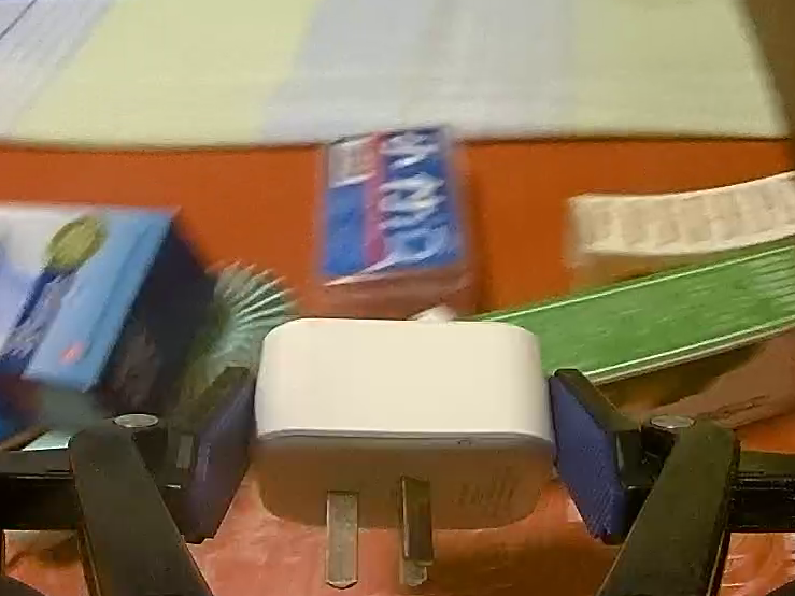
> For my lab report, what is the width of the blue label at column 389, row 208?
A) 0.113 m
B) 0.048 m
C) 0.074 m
B)
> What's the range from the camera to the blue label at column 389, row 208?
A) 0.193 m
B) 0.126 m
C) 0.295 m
C)
